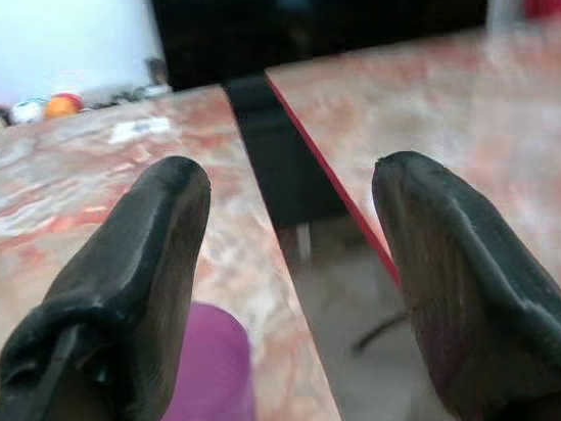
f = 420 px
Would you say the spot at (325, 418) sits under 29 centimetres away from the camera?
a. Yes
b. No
a
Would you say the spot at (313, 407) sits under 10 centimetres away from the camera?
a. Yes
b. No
b
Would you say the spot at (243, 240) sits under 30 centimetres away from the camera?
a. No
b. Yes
a
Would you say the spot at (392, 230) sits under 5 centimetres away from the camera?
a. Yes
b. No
b
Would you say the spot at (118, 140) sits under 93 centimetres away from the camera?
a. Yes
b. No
a
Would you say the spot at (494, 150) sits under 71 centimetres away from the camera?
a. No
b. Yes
b
